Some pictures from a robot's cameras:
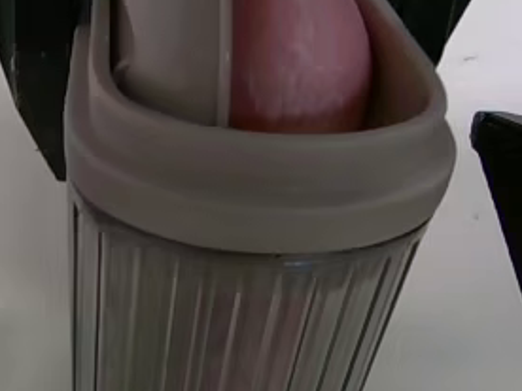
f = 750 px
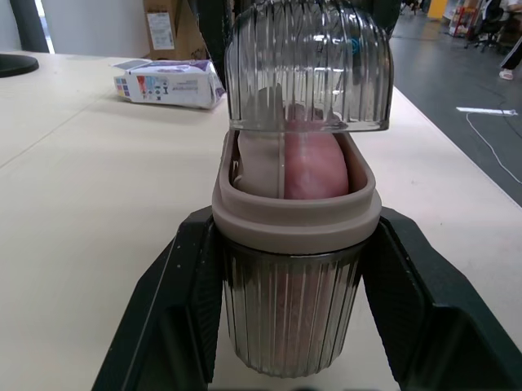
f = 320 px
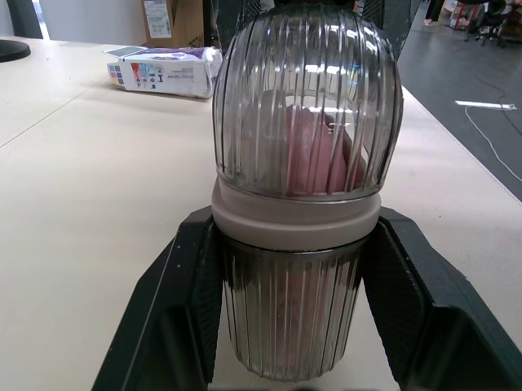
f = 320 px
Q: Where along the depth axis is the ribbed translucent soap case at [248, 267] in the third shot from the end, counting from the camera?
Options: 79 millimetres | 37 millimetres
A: 79 millimetres
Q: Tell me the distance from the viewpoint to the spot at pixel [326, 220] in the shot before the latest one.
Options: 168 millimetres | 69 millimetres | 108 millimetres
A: 69 millimetres
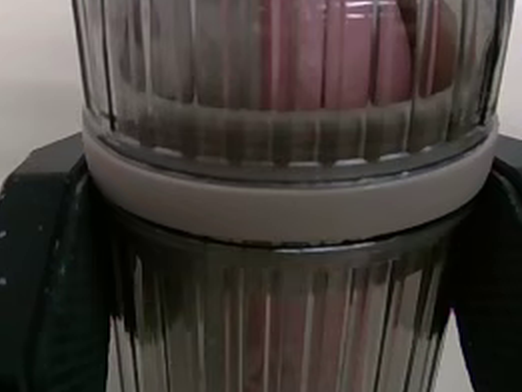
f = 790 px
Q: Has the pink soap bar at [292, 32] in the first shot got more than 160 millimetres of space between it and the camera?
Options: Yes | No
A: No
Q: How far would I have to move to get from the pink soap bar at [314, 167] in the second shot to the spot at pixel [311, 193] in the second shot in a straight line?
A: 6 millimetres.
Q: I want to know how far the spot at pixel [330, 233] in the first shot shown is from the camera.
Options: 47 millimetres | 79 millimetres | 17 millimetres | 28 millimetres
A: 79 millimetres
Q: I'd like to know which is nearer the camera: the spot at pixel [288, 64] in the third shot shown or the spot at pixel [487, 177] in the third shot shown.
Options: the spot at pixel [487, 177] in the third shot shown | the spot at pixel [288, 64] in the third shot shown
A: the spot at pixel [288, 64] in the third shot shown
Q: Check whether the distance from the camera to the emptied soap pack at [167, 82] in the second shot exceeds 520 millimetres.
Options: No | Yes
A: No
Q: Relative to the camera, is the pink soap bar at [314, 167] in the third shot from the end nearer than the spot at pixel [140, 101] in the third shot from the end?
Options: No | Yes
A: Yes
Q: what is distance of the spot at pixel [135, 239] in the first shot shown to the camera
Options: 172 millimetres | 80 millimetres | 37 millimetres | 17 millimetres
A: 80 millimetres
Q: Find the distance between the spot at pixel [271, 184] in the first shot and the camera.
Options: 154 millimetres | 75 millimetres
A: 75 millimetres
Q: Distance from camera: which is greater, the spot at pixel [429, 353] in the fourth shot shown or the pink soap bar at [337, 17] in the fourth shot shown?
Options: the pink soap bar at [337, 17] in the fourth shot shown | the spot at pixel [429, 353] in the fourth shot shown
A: the spot at pixel [429, 353] in the fourth shot shown
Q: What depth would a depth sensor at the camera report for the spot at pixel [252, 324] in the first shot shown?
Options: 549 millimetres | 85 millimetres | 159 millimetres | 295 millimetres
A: 85 millimetres
